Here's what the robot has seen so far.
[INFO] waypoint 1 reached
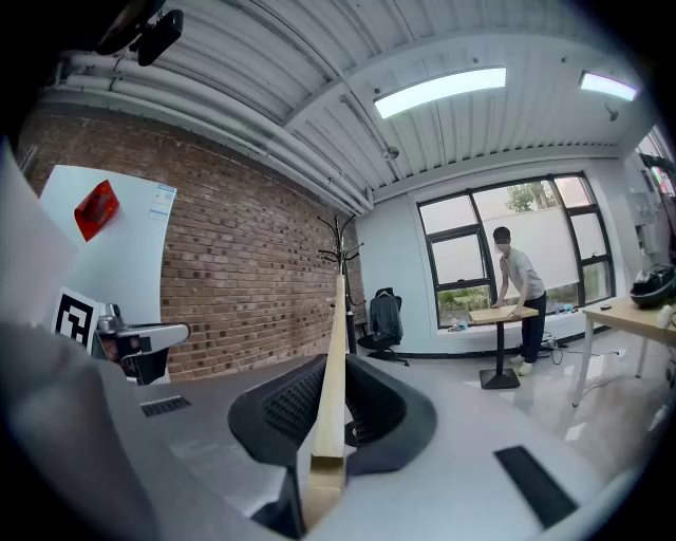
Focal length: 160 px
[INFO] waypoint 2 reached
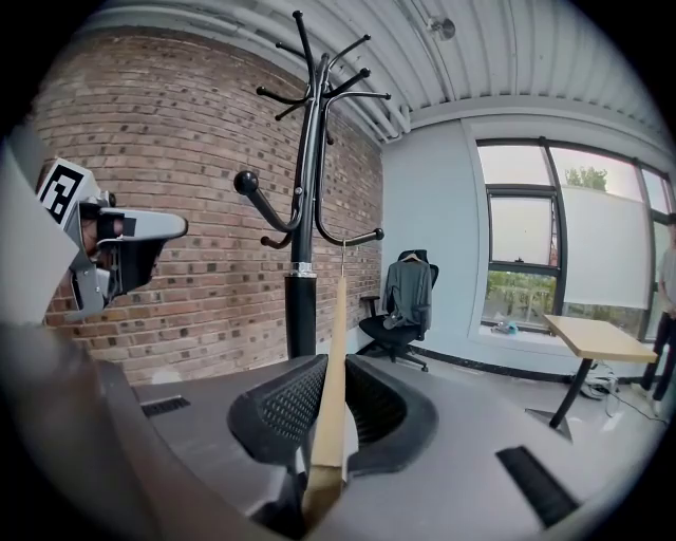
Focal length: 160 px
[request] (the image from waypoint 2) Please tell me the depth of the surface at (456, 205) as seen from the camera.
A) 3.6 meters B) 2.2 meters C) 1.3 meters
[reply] C
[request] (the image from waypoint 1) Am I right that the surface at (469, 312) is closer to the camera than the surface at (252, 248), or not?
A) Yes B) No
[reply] B
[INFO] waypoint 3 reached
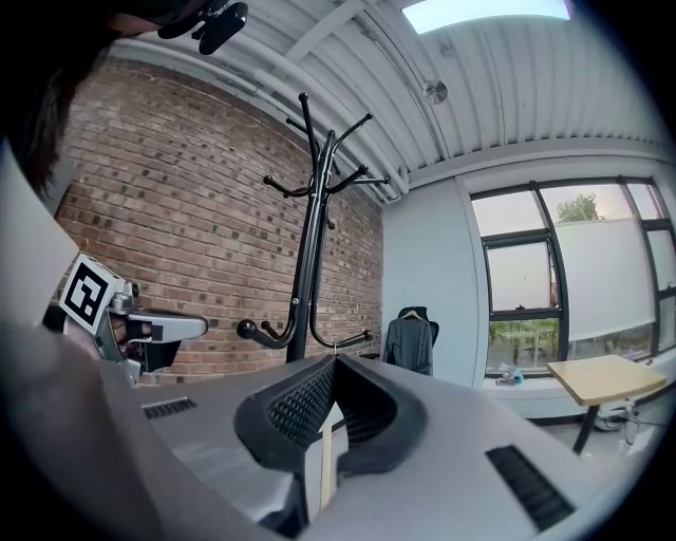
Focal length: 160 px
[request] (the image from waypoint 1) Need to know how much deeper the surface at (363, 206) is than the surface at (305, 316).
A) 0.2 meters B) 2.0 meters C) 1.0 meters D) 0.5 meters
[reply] C
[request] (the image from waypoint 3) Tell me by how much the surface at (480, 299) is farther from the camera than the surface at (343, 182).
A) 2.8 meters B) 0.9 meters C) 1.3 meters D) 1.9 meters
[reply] B
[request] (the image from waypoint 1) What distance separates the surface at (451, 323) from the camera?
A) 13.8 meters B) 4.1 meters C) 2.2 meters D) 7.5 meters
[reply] C
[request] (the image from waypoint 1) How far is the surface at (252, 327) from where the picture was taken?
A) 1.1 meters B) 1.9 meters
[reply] A
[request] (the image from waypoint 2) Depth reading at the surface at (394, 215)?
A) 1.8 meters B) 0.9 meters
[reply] A
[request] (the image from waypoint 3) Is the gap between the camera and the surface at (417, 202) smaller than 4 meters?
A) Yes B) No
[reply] A
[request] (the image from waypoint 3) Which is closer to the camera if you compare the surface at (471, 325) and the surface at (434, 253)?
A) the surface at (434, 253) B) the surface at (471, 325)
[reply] B
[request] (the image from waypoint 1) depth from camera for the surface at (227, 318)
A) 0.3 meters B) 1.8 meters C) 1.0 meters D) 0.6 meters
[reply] C
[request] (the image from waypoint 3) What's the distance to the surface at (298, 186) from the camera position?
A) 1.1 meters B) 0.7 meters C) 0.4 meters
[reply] A
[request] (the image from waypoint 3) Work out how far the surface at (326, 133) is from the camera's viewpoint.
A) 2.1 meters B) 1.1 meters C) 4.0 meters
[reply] B
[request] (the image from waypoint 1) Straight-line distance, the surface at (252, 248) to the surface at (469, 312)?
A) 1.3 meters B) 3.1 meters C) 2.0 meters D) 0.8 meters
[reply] B
